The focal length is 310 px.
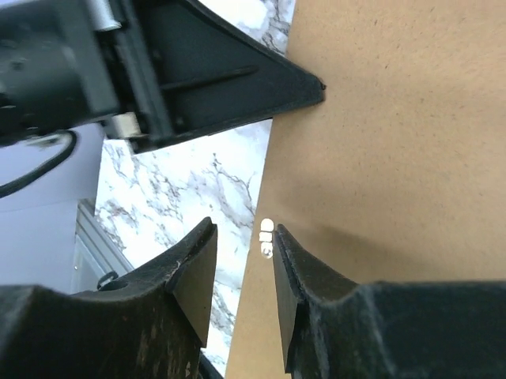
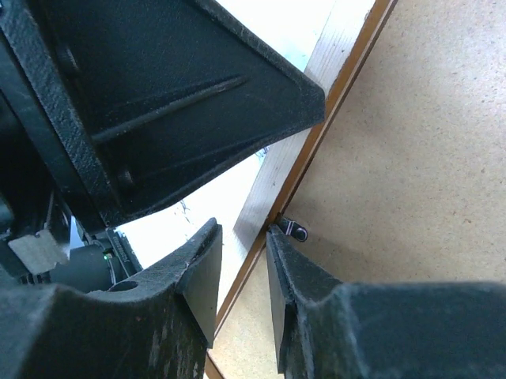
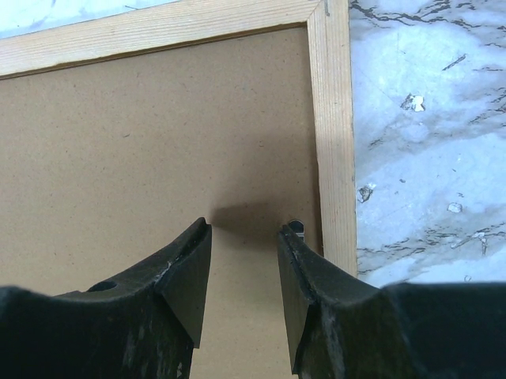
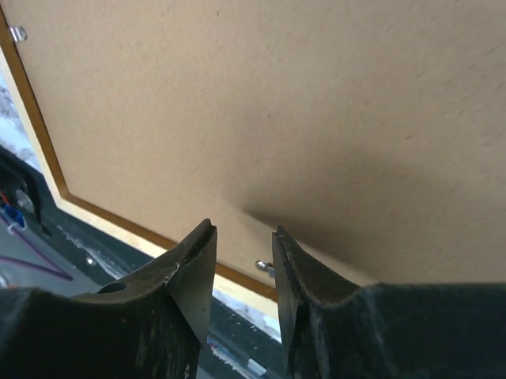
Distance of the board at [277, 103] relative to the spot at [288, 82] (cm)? Estimated: 0.9 cm.
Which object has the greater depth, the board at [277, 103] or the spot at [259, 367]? The spot at [259, 367], I'd say.
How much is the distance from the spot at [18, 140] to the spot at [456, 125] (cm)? About 35.5 cm, straight-line.
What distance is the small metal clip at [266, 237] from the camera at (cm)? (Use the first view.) Depth: 18.7 cm.
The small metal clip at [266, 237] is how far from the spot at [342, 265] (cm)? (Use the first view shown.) Roughly 4.7 cm.
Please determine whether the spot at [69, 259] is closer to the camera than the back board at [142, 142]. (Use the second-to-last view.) No
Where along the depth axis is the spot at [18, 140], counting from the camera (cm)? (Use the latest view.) 29.6 cm or so.
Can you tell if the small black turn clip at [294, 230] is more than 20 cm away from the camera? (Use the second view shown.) No
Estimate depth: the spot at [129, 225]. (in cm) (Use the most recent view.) Looks like 22.7 cm.
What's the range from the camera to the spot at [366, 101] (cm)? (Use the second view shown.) It's roughly 11.4 cm from the lens.
